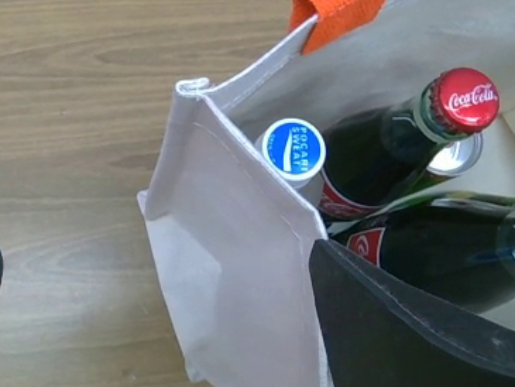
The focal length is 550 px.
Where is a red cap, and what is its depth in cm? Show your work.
Location: (463, 92)
Edges: (432, 100), (498, 100)
Size in pixels = 498 - 432 = 66 px
Physical size: about 2.7 cm
Distance from the camera = focal length * physical size / size in pixels = 550 * 2.7 / 66 = 22.5 cm
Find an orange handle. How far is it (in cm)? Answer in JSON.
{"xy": [347, 0], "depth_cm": 21.0}
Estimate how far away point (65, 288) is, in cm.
42.8
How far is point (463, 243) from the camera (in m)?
0.236
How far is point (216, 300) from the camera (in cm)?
38.8
